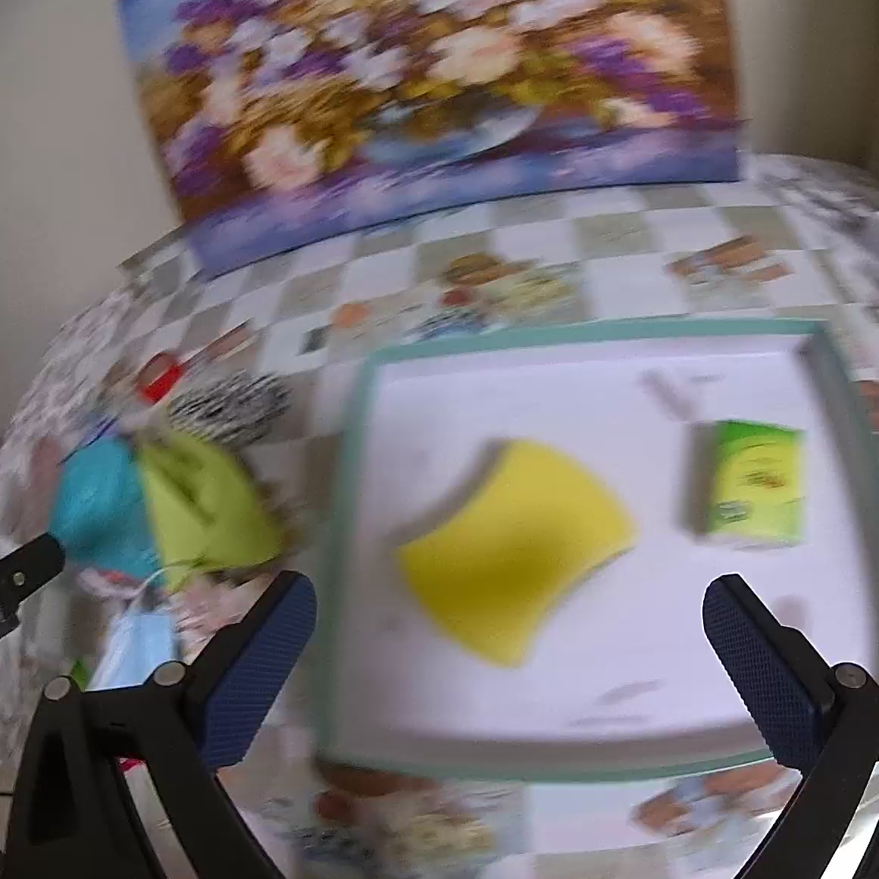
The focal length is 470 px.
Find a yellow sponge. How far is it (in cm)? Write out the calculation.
Location: (520, 548)
Opposite edges: (437, 628), (589, 471)
Apparent span = √((589 − 437)² + (628 − 471)²) = 219 px
Physical span ≈ 10.0 cm
Depth = focal length × physical span / apparent span = 470 × 10.0 / 219 = 21.5 cm
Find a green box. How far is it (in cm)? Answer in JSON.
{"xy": [755, 484], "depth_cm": 20.0}
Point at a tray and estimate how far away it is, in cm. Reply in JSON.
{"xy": [823, 434], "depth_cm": 23.1}
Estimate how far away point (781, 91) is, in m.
0.348
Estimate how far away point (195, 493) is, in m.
0.262
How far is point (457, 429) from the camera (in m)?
0.273
